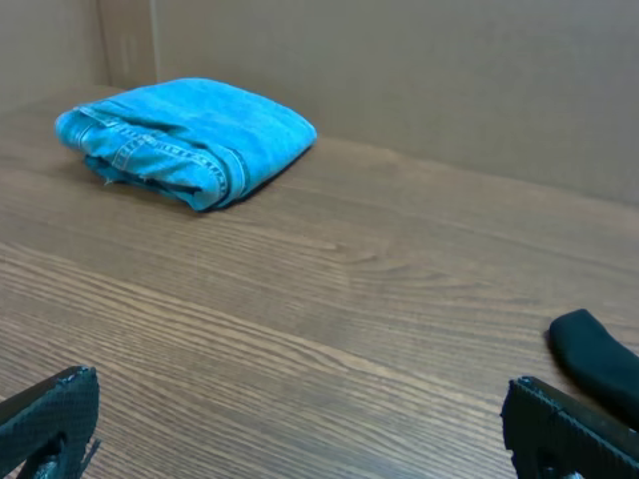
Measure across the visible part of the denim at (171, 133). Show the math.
Physical size: about 21.3 cm
Opposite edges: (84, 104), (281, 170)
Apparent size = sqrt((281 - 84)^2 + (170 - 104)^2) = 208 px
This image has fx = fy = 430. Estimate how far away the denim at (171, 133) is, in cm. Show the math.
Distance from the camera = focal length * physical size / apparent size = 430 * 21.3 / 208 = 44.0 cm
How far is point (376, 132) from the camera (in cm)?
60.3
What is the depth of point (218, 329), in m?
0.314
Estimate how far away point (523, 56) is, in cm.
50.5
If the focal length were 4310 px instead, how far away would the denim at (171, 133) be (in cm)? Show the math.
Distance from the camera = focal length * physical size / apparent size = 4310 * 21.3 / 208 = 441.4 cm
